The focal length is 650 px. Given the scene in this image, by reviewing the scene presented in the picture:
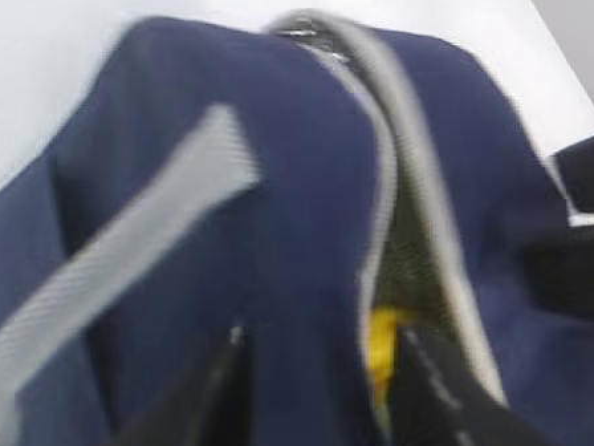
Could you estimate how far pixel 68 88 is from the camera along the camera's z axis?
36.1cm

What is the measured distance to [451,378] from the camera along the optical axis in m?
0.095

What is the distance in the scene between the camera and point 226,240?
0.119 meters

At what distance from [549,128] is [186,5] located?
388 mm

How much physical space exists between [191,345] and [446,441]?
57 mm

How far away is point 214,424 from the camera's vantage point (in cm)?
8.6

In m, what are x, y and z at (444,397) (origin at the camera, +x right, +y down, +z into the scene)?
(0.020, 0.024, 0.090)

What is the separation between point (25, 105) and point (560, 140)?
0.507 m

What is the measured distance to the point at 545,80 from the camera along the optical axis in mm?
691

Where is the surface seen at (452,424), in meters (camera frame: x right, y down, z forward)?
(0.020, 0.025, 0.084)

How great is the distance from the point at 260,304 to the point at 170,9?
371 mm

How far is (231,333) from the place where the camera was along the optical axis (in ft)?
0.363

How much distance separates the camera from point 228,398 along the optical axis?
9.4 centimetres

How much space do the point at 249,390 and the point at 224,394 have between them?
0.069ft

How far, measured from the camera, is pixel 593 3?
2.840 feet

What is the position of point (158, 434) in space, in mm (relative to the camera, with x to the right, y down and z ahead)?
(-17, 26, 81)

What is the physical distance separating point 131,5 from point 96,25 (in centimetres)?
3.8

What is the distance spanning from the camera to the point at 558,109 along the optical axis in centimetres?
67.7
